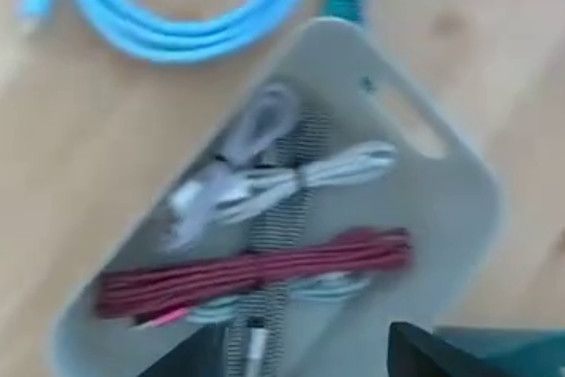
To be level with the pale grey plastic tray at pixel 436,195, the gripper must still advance 19cm.
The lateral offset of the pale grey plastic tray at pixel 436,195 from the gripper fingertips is 9cm to the right.
